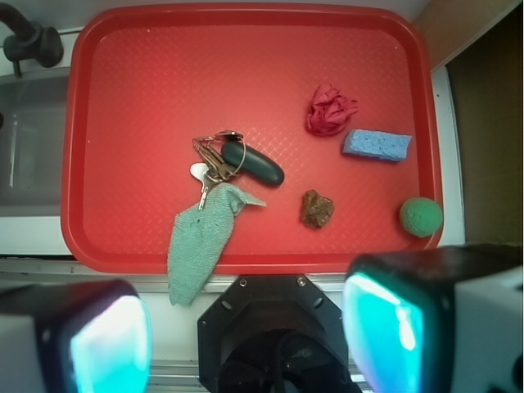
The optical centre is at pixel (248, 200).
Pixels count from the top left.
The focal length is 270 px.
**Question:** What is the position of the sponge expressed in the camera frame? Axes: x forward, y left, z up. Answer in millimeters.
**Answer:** (276, -133, 57)

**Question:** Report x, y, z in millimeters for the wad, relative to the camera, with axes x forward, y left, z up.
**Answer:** (277, -84, 93)

